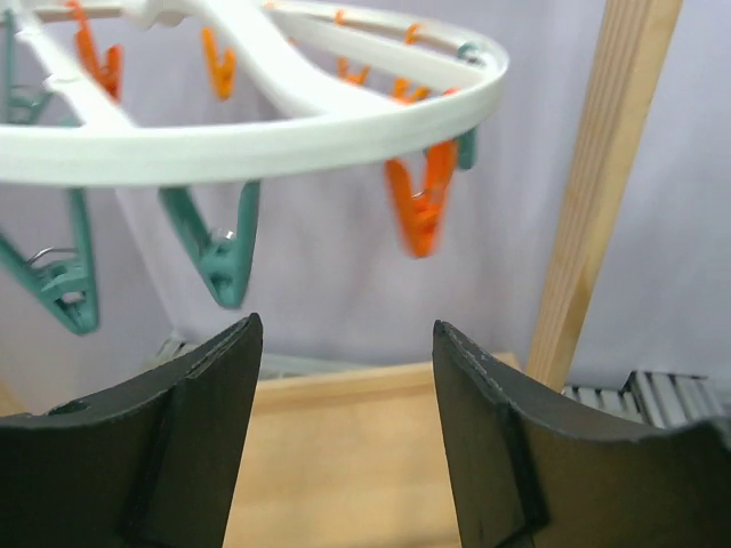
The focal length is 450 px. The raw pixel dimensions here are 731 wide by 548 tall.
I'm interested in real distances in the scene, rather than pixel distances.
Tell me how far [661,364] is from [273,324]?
0.556 m

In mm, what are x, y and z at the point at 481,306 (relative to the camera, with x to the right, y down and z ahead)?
(157, 40, 599)

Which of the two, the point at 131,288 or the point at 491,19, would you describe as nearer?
the point at 491,19

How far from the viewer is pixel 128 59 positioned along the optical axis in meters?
0.494

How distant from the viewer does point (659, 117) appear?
0.423 metres

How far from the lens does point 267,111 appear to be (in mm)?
495

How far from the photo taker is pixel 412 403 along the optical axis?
587 millimetres

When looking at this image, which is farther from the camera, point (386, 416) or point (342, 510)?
point (386, 416)

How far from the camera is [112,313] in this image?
61.6 cm

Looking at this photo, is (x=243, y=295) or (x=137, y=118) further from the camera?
(x=137, y=118)

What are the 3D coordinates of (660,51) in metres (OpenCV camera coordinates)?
(0.169, -0.128, 0.252)

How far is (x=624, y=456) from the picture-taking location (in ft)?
0.146

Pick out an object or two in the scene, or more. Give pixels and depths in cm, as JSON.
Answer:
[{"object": "upright post", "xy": [594, 193], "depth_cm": 31.3}, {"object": "teal clothespin", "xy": [223, 257], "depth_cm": 16.5}]

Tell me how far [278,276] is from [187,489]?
55.3 centimetres

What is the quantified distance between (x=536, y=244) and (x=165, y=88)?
467 millimetres

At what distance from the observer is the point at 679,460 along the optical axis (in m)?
0.038

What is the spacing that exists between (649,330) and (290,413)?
47.7cm

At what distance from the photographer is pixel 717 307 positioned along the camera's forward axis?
53.4 centimetres
